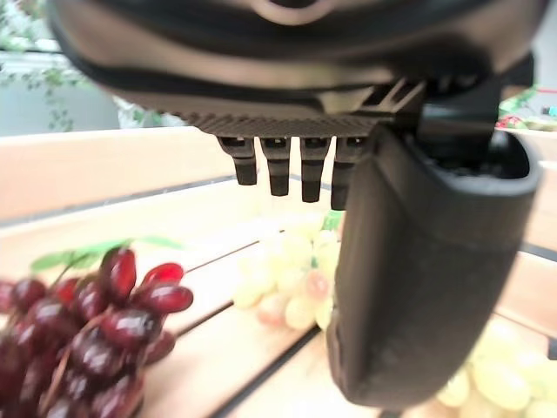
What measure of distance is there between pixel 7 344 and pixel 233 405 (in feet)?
0.364

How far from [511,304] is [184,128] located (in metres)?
0.333

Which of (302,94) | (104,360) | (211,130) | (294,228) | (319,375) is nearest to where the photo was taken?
(302,94)

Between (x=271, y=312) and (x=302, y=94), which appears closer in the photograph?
(x=302, y=94)

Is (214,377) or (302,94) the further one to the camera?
(214,377)

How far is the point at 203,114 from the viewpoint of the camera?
0.064 meters

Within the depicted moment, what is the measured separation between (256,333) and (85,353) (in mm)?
102

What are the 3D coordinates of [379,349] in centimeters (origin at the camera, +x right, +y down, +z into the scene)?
(2.1, 3.2, 6.5)

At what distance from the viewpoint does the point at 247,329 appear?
196mm

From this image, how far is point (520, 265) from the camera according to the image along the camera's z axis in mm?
201

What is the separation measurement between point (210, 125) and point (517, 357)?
0.588 feet

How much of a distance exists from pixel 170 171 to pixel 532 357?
314 millimetres

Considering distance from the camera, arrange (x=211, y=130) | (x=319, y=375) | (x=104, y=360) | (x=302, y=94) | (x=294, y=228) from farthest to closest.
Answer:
(x=294, y=228) > (x=319, y=375) > (x=104, y=360) > (x=211, y=130) > (x=302, y=94)

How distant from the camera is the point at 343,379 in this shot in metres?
0.078

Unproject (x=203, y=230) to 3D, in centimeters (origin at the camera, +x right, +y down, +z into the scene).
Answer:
(-10.7, 1.4, 31.7)

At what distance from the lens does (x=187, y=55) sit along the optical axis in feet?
0.151

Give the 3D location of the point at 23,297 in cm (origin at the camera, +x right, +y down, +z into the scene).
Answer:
(-14.3, 4.2, 13.8)

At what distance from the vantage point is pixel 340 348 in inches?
3.04

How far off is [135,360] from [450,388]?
0.508ft

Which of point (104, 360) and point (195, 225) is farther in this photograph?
point (195, 225)

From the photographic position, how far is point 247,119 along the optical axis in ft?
0.220

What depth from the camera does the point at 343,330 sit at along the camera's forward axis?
0.246 feet

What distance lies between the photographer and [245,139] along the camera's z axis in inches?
4.39
